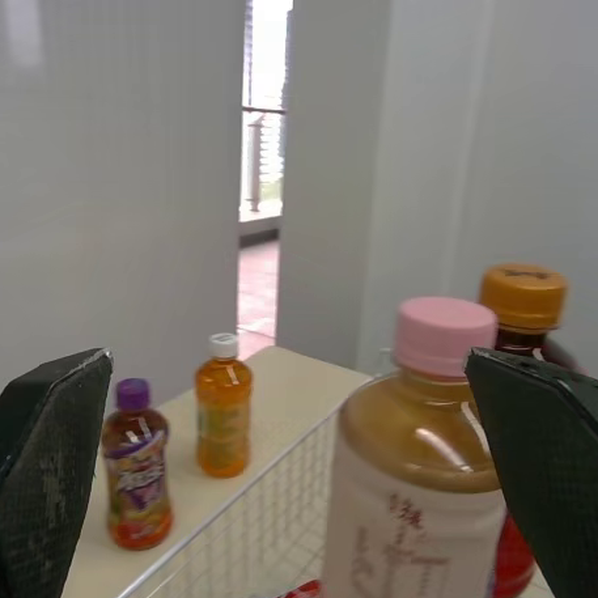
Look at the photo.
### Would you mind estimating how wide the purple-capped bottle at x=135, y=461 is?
5.2 cm

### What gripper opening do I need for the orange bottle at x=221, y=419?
5.7 cm

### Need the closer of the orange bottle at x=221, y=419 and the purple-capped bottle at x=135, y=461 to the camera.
The purple-capped bottle

